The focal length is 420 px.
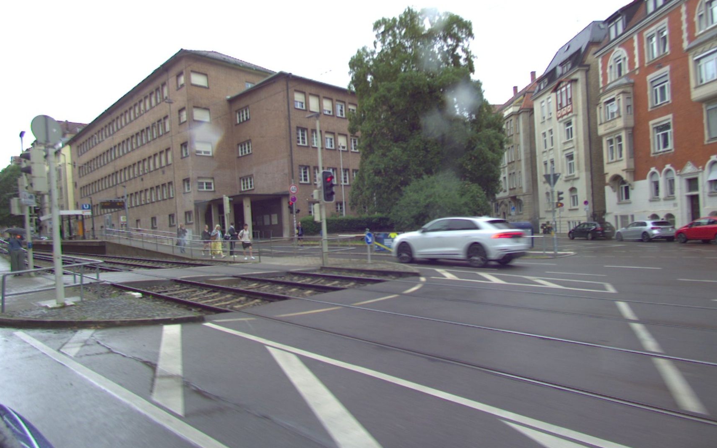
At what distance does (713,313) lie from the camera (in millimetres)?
5937

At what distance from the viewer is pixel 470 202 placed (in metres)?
22.9

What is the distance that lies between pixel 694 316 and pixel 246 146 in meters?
40.9

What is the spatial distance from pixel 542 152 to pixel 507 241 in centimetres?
4240

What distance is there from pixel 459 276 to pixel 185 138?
3710 cm

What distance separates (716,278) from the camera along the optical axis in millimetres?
9182

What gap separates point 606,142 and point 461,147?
20167 millimetres

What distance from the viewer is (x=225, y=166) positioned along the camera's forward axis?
42792mm

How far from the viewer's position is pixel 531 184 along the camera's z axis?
54596mm

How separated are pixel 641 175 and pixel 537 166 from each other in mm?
21002

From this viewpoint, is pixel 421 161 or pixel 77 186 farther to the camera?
pixel 77 186

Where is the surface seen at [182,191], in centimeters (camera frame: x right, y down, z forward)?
(-1737, -314, 4180)

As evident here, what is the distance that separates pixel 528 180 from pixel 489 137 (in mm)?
32733

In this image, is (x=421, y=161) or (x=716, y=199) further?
(x=716, y=199)

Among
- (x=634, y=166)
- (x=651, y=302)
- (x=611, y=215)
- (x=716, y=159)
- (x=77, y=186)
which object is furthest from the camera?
(x=77, y=186)

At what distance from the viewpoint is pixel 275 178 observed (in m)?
38.7

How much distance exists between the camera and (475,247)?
1332 centimetres

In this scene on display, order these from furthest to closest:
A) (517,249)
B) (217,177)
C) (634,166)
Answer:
(217,177)
(634,166)
(517,249)

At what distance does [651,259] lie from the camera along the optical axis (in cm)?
1456

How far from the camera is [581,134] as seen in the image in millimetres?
41950

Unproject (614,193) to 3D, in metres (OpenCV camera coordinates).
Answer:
(22.93, -2.59, 37.37)

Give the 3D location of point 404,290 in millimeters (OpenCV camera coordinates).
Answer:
(985, 1388, 8985)

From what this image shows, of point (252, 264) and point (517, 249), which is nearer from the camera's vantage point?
point (517, 249)
